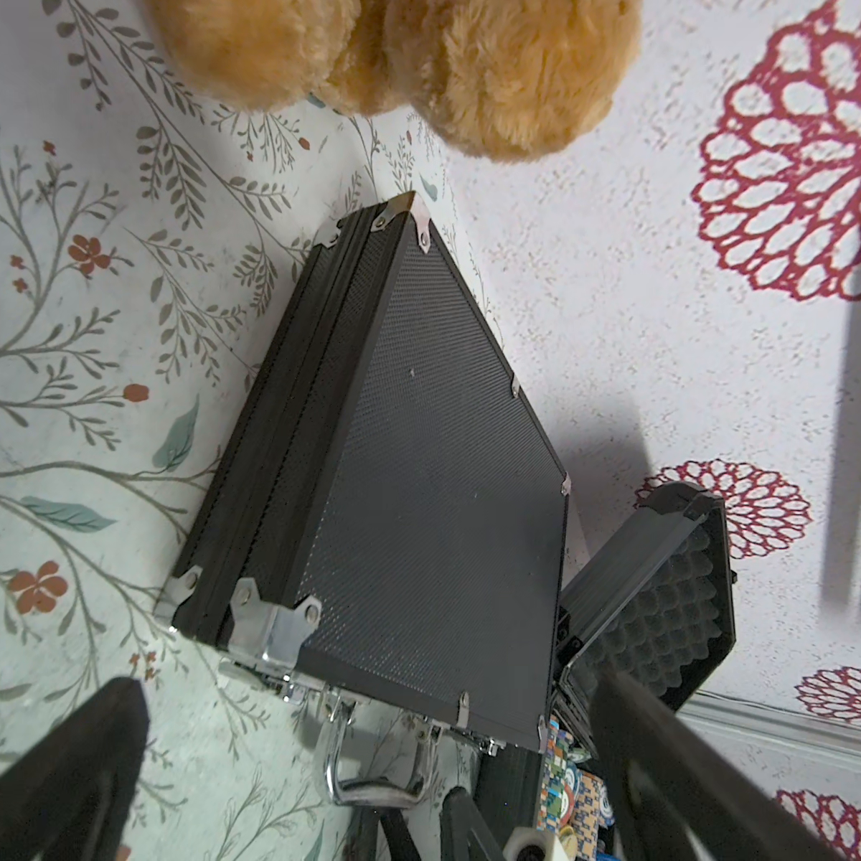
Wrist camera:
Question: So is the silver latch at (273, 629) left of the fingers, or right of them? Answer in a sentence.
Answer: To center on the silver latch at (273, 629), the arm must translate left.

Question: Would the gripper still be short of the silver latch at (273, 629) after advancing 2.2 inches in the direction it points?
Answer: No.

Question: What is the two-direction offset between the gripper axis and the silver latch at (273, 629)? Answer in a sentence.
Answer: To line the gripper up with the silver latch at (273, 629) in its own frame, it should move 1.3 inches left and 1.0 inches down.

